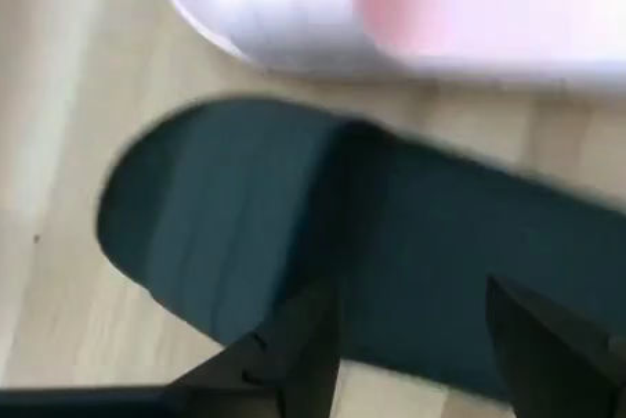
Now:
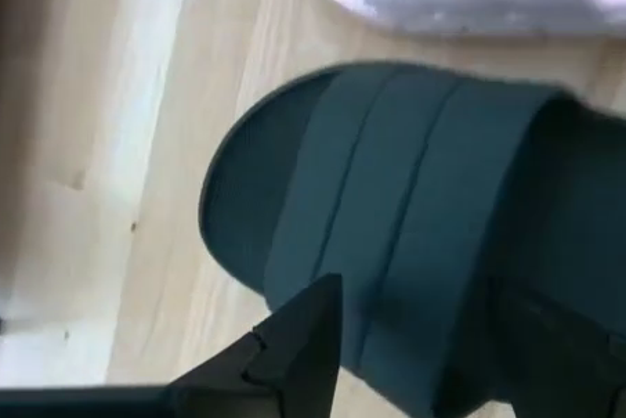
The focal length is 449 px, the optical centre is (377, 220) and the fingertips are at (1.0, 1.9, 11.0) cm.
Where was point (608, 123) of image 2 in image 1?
[408, 147]
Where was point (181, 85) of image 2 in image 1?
[85, 108]
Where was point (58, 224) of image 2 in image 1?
out of view
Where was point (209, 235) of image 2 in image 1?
[105, 242]
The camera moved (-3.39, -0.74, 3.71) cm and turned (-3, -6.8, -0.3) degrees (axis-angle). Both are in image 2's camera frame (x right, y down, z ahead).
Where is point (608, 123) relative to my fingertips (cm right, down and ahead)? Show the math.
Same point in image 1: (408, 147)
Lens distortion: small
Corrected for the turn = (408, 147) rotated by (3, 6.8, 0.3) degrees = (463, 122)
Parallax in x = 463 - 608 = -145 px
Pixels from centre = 463 - 377 = 86 px
Depth = (focal length * move right - pixels from centre * move ahead) / parallax = (449 * (-3.39) - 86 * 3.71) / (-145) = (-1522.11 - 319.06) / (-145) = -1841.17 / (-145) = 12.7 cm
Right of the camera = (x - centre x) * depth / focal length = (608 - 377) * 12.7 / 449 = 6.5 cm
Down from the camera = (y - centre y) * depth / focal length = (123 - 220) * 12.7 / 449 = -2.7 cm
Offset = (right, down, depth) - fingertips = (6.5, -2.7, 12.7) - (1.0, 1.9, 11.0) = (5.5, -4.6, 1.7) cm
Between the fingers? no
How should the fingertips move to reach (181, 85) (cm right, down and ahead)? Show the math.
Same point in image 1: (85, 108)
Lens distortion: small, but the point shifts too little to triangulate reliably
Estimated depth ≈ 21.8 cm
Right of the camera = (x - centre x) * depth / focal length = (181 - 377) * 21.8 / 449 = -9.5 cm
Down from the camera = (y - centre y) * depth / focal length = (85 - 220) * 21.8 / 449 = -6.6 cm
Offset = (right, down, depth) - fingertips = (-9.5, -6.6, 21.8) - (1.0, 1.9, 11.0) = (-10.5, -8.5, 10.8) cm
Between the fingers? no
